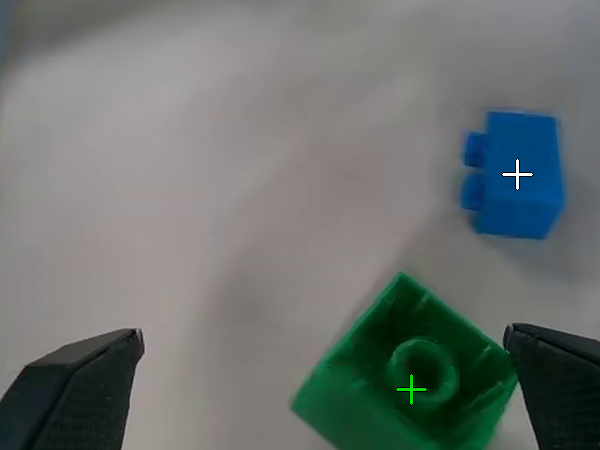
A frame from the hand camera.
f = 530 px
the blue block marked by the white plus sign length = 1.3 inches
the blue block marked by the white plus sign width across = 0.9 inches
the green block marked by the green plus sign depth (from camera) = 4.2 inches
